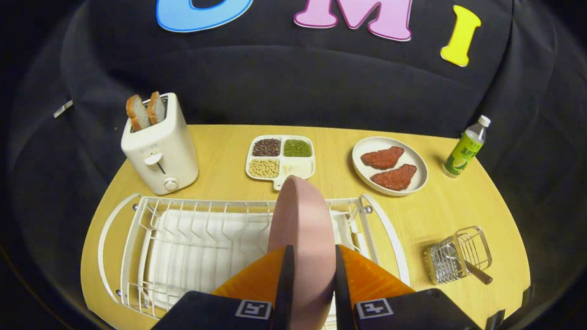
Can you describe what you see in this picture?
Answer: My gripper holds a pink object above a white wire rack on a light wooden table, with a toaster holding bread, a divided dish of beans or grains, a plate of meat, a green bottle and a small wire basket around it, against a dark cloth backdrop with colourful letters.
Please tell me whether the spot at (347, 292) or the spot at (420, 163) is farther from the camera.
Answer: The spot at (420, 163).
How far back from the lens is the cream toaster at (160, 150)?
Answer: 0.32m.
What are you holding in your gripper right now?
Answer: A pink, rounded, plate-like object
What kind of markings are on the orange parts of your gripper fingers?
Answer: Black and white square tag-like markers
